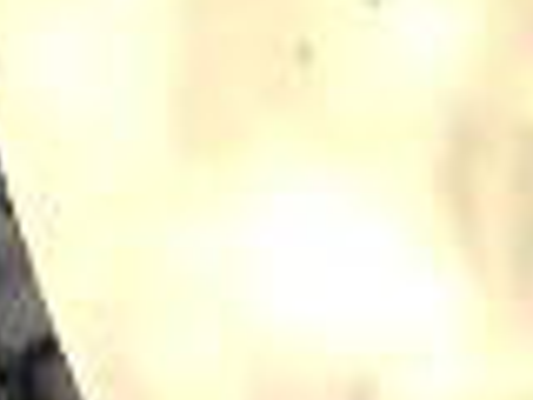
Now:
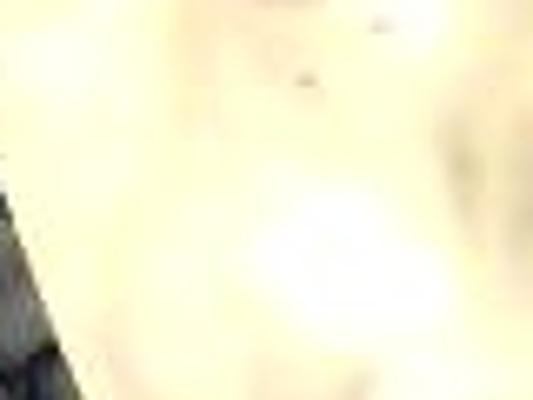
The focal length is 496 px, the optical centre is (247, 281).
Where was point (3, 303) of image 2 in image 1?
[1, 301]
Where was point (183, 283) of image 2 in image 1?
[179, 263]
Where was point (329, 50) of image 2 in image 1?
[329, 30]
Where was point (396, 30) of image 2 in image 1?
[395, 11]
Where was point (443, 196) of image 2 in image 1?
[440, 175]
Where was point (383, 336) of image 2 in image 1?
[379, 317]
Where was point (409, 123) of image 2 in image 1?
[407, 102]
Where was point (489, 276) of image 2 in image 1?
[486, 256]
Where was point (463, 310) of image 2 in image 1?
[459, 290]
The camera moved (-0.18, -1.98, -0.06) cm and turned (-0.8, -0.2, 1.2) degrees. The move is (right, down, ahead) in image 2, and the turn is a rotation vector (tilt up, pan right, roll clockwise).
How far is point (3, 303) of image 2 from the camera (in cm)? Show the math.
In image 1: (1, 301)
Lens distortion: too large to triangulate
Depth ≈ 160.5 cm
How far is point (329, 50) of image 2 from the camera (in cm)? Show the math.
In image 1: (329, 30)
Lens distortion: too large to triangulate
Depth ≈ 29.3 cm
